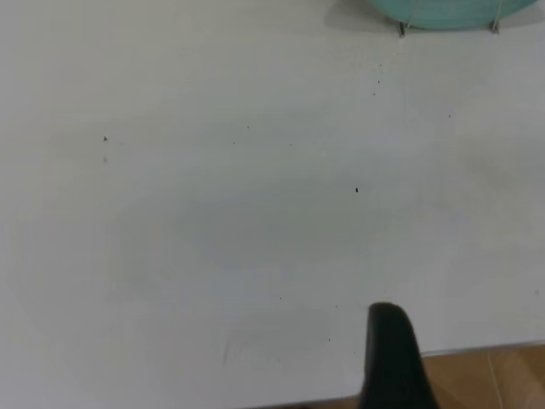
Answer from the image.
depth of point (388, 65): 500 mm
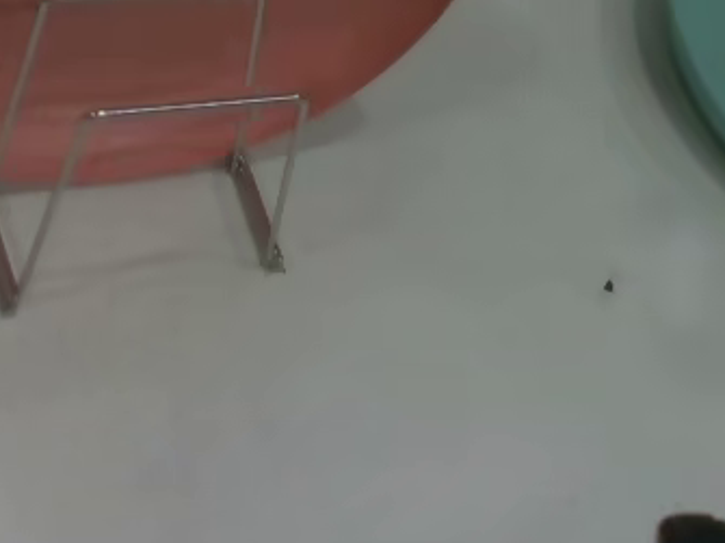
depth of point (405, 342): 440 mm
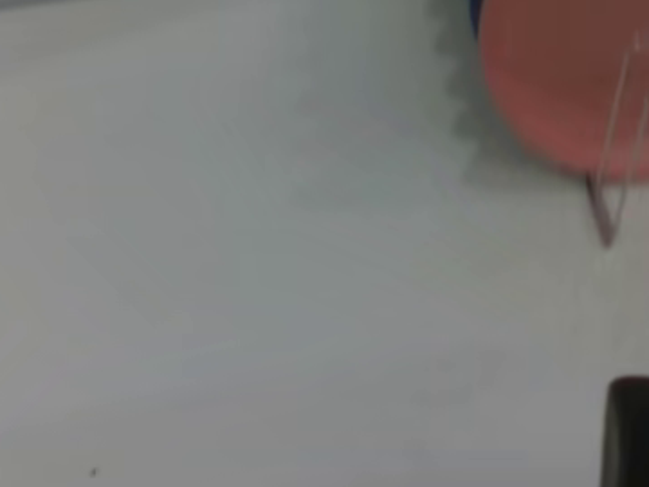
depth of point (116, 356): 566 mm
